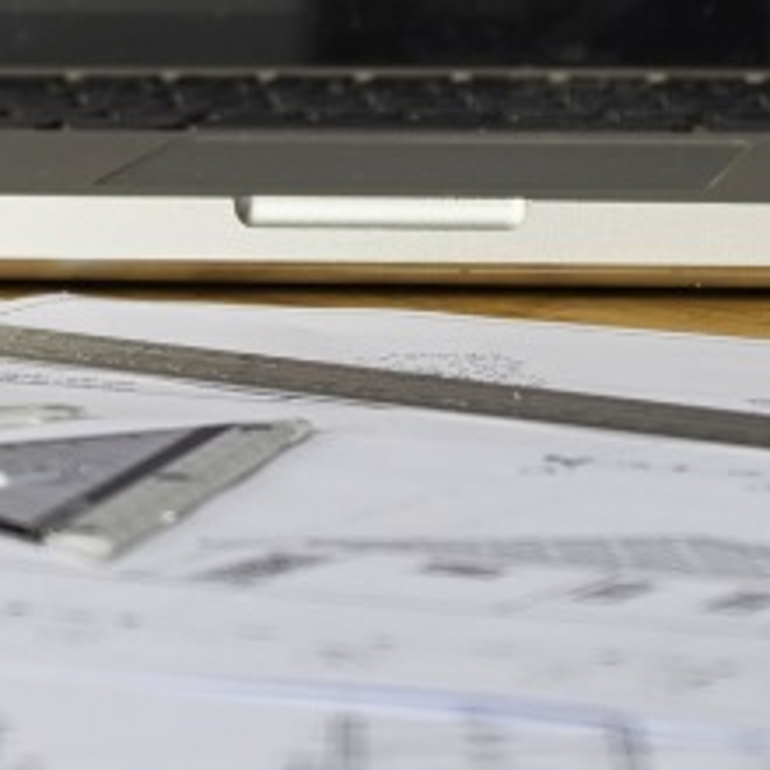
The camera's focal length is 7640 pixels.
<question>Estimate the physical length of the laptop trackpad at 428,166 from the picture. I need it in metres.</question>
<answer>0.108 metres</answer>
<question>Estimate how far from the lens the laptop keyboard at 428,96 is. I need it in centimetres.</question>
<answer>145.1 centimetres</answer>
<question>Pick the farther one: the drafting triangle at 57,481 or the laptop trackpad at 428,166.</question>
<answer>the laptop trackpad</answer>
